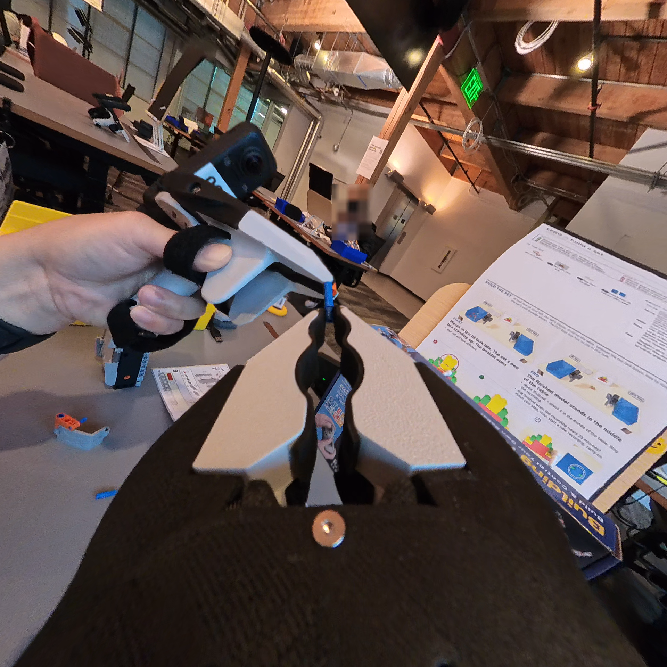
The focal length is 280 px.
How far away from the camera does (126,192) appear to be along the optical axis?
3.184 meters

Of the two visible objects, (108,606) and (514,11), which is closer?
(108,606)

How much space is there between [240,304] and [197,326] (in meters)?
0.430

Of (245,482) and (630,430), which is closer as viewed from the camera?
(245,482)

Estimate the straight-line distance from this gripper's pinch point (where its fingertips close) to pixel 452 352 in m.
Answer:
0.358

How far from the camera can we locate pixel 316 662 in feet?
0.121

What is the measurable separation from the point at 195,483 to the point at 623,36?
447.0 centimetres

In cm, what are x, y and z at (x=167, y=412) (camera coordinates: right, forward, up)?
(-23.1, 38.9, -11.0)

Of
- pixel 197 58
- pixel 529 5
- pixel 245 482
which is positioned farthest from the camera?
pixel 529 5

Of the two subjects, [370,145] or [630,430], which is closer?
[630,430]

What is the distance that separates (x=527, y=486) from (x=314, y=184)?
9.183ft

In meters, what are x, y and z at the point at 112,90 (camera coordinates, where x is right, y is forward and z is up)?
(-1.525, 1.932, 1.678)

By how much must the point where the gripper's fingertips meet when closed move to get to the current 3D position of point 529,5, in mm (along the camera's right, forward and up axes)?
(1688, 2249, 2807)

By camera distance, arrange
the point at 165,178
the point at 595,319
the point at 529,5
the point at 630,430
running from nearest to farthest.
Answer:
the point at 165,178, the point at 630,430, the point at 595,319, the point at 529,5

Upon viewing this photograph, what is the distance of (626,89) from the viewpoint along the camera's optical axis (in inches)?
113.70

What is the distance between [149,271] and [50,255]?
0.049 meters

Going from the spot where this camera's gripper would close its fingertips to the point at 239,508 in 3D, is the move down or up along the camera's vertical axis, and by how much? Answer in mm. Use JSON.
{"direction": "down", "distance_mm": 49}

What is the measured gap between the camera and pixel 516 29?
117.82 inches

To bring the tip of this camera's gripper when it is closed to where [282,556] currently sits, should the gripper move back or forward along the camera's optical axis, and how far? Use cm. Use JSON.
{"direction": "back", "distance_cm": 10.7}

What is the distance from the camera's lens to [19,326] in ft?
0.591

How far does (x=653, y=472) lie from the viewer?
1171mm

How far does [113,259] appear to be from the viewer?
6.62 inches

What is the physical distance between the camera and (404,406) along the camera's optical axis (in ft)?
0.260

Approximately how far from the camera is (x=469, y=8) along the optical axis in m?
2.770

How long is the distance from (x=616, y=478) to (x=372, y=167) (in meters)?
3.751

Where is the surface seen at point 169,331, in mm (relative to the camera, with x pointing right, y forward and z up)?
(-117, 199, 2)

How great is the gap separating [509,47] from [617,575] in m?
5.018
